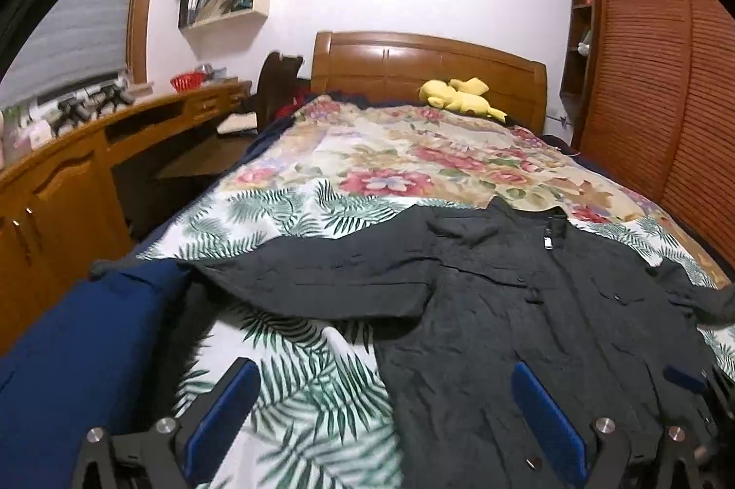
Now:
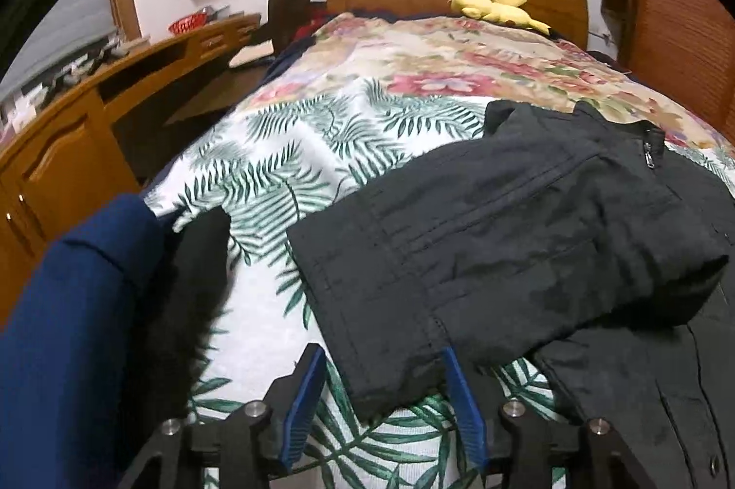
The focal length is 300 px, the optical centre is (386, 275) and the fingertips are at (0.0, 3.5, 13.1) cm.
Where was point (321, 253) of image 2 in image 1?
[270, 310]
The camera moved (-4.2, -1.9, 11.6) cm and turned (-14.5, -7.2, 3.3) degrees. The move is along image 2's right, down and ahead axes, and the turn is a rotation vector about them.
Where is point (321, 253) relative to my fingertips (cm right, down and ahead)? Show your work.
In image 1: (270, 310)
Lens distortion: too large to triangulate
Depth ≈ 15.0 cm
Right of the camera = (x - centre x) · depth / focal length = (321 - 386) · 15.0 / 300 = -3.2 cm
Down from the camera = (y - centre y) · depth / focal length = (253 - 275) · 15.0 / 300 = -1.1 cm
Offset = (right, down, depth) - fingertips = (-3.2, -1.1, 15.0) - (0.0, 3.5, 13.1) = (-3.2, -4.6, 1.9) cm
Between the fingers? no
